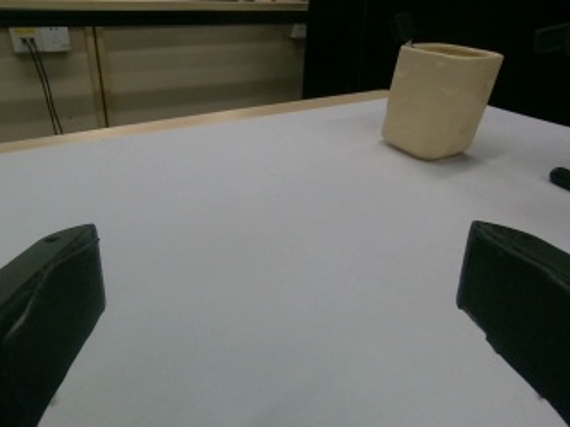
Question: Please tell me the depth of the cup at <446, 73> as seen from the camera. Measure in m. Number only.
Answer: 0.372

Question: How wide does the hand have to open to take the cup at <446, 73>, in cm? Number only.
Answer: 9.8

